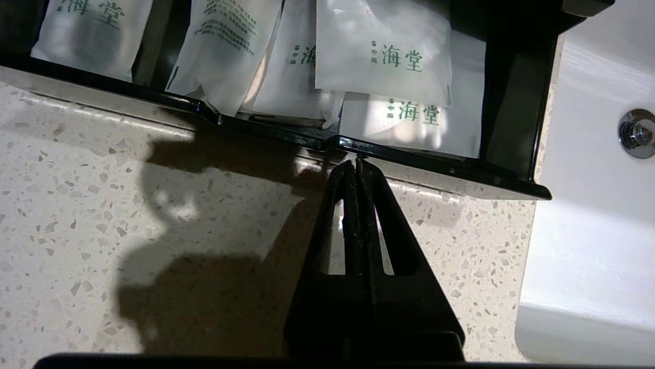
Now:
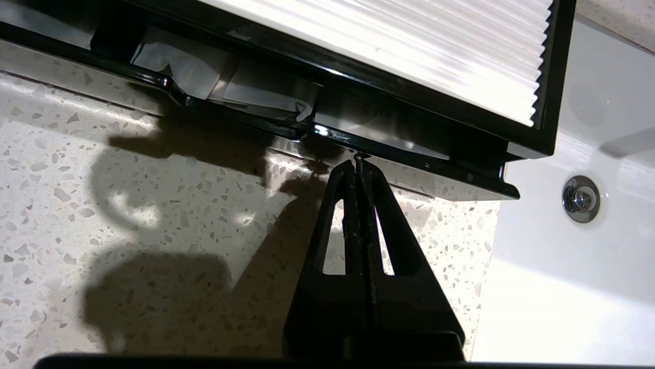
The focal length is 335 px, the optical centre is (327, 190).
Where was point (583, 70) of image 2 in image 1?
out of view
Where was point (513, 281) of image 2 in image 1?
[566, 218]
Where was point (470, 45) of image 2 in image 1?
out of view
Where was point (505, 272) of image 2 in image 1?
[556, 210]
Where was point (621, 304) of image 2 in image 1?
out of view
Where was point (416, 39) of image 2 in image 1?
out of view
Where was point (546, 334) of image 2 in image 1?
[604, 271]
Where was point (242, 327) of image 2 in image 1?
[308, 217]
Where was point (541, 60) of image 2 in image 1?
out of view
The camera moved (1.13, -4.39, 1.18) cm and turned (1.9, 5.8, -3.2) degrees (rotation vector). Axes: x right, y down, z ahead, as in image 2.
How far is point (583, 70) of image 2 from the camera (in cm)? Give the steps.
In image 1: out of view, so can't triangulate
Depth by eye ≈ 28.6 cm
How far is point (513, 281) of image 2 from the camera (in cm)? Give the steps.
In image 1: (566, 218)
Lens distortion: small
Corrected for the turn = (566, 218) rotated by (-1.9, -5.8, 3.2) degrees = (517, 239)
Shift in y = 239 - 281 = -42 px
Pixels from centre = 239 - 190 = 49 px
Depth = (focal length · move down - pixels from centre · move ahead) / shift = (335 · (-4.39) - 49 · 1.18) / (-42) = (-1470.65 - 57.82) / (-42) = -1528.47 / (-42) = 36.4 cm
